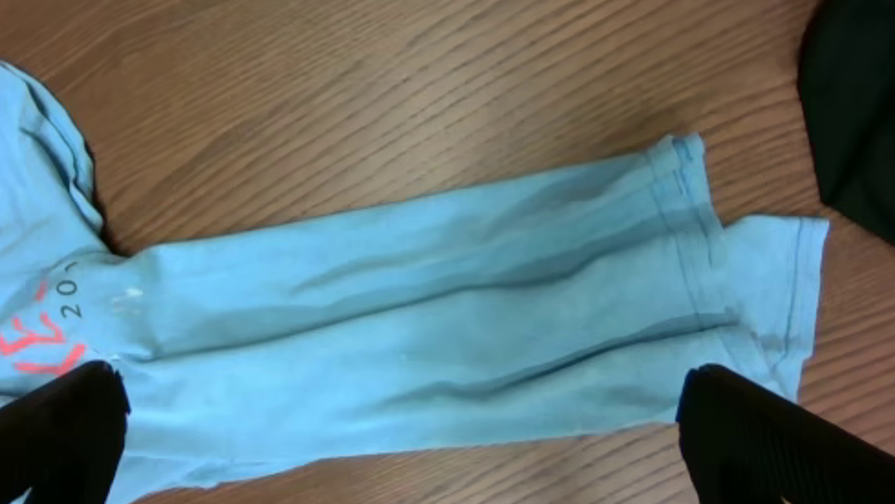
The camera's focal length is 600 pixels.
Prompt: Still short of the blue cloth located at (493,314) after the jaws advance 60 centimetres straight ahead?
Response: no

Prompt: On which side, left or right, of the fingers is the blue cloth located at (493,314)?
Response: right

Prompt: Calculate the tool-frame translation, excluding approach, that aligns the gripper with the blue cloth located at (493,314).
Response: 5.9 centimetres right, then 17.4 centimetres down

